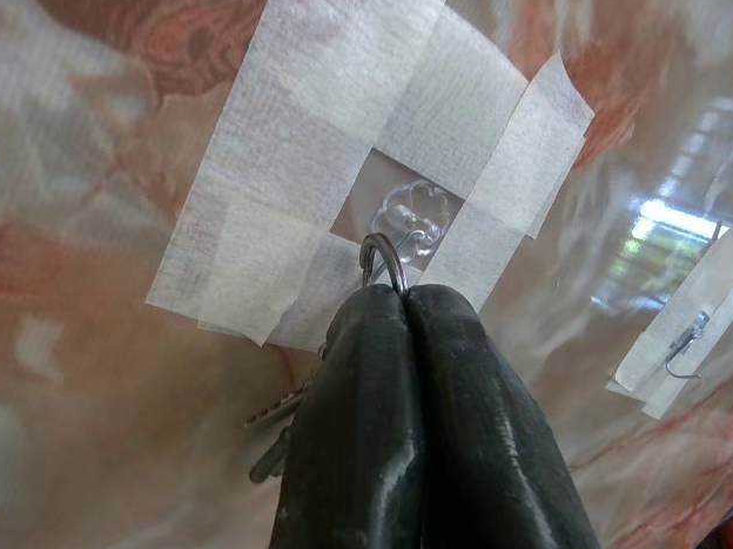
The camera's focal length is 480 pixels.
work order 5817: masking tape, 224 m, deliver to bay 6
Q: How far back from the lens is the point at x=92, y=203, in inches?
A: ~3.6 inches
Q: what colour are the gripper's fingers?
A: the gripper's fingers are black.
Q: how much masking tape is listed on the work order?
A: the work order lists 224 m of masking tape.
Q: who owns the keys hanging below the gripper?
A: can't tell from the photo
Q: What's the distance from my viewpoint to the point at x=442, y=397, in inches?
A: ~2.5 inches
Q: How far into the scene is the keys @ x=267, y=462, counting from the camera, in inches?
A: ~5.8 inches
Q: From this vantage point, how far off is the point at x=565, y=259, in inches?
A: ~6.9 inches
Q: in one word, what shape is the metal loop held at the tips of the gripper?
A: round
